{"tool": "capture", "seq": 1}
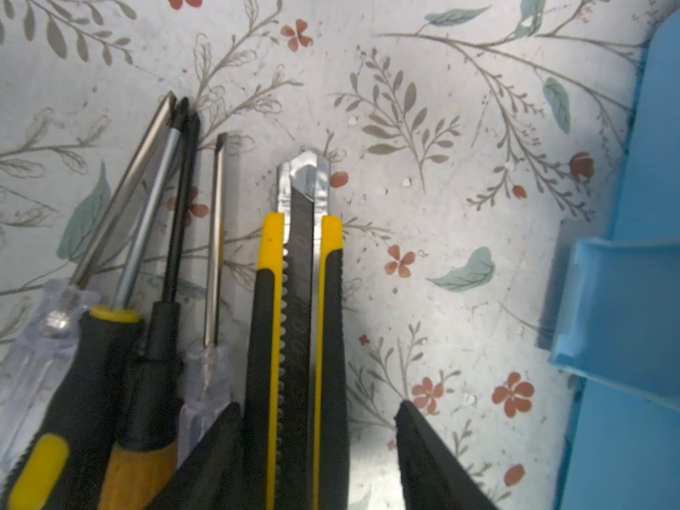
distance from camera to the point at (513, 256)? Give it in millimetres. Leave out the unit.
123
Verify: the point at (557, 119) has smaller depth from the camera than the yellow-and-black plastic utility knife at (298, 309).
No.
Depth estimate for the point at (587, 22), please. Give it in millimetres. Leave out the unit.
133
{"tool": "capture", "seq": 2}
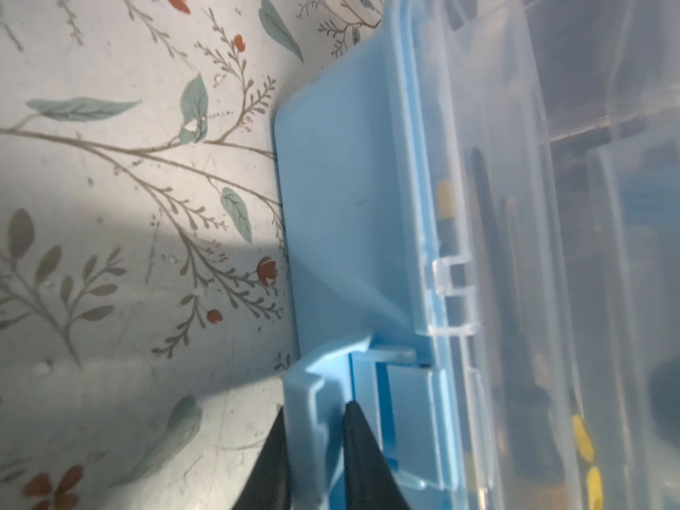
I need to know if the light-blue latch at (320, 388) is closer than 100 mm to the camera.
Yes.
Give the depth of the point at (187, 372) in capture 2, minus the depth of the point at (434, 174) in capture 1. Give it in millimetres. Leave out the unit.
-23
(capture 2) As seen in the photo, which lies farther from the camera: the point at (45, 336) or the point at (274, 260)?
point at (274, 260)
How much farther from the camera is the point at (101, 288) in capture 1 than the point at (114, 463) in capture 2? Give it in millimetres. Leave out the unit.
20
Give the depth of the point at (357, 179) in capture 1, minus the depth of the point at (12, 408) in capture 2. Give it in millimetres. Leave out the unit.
51
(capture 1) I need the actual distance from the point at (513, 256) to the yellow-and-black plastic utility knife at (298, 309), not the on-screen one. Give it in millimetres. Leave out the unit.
90
